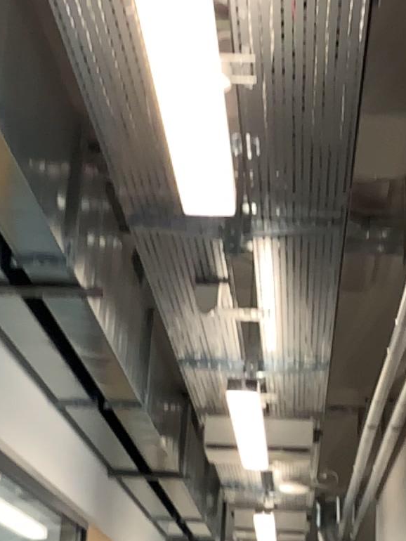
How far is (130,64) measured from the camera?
8.78 feet

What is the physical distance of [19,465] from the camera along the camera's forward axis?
455 cm

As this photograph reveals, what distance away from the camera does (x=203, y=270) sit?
4.01 meters

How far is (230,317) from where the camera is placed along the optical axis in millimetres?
4480

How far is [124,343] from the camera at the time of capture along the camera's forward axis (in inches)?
177

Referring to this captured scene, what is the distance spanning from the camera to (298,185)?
3284mm

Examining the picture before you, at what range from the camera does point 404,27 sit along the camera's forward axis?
3.62 meters

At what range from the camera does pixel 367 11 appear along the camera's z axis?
2.77m
